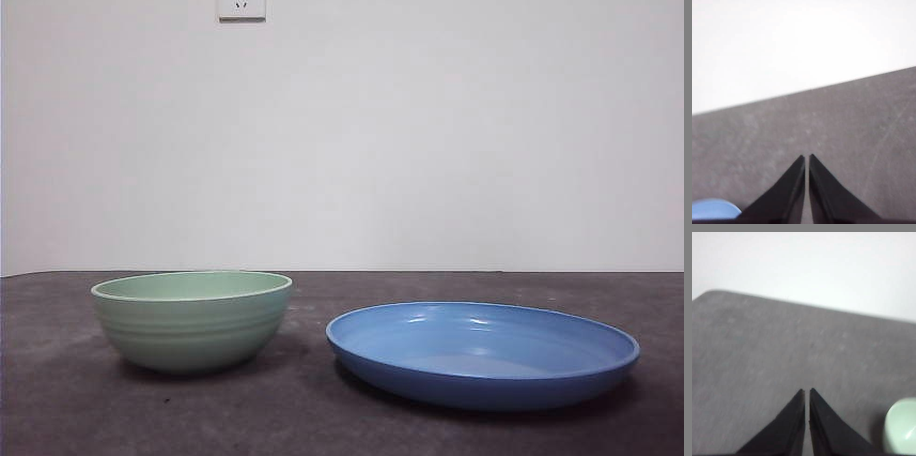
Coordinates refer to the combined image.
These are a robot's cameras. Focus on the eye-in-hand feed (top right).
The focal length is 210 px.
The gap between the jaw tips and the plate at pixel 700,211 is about 31 centimetres.
